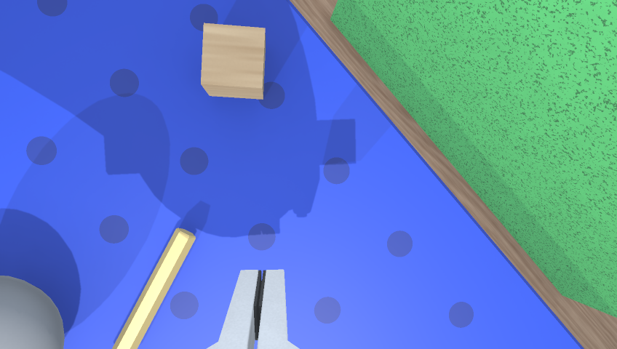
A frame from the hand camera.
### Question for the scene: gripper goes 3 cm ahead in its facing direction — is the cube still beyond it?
Yes.

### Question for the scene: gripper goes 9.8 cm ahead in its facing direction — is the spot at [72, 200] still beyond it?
No.

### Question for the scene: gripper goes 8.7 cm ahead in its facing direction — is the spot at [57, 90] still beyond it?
No.

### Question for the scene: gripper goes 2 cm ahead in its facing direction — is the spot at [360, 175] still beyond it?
Yes.

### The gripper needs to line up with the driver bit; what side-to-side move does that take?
5 cm left.

